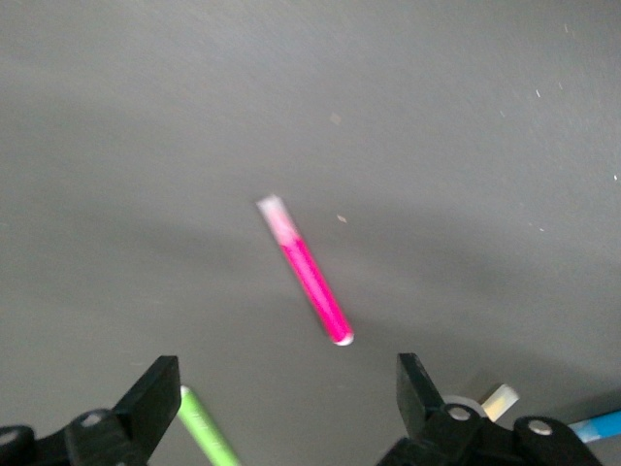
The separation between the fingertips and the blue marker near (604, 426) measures 32 centimetres.
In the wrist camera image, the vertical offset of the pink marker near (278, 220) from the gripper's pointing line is 6 centimetres up.
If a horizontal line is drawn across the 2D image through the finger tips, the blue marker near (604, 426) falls below it.
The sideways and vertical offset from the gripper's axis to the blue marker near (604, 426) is 26 centimetres right and 11 centimetres down.
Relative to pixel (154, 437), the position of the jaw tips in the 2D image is higher.
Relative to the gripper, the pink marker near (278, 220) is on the left.
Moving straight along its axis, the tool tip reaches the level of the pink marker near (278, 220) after 12 centimetres.
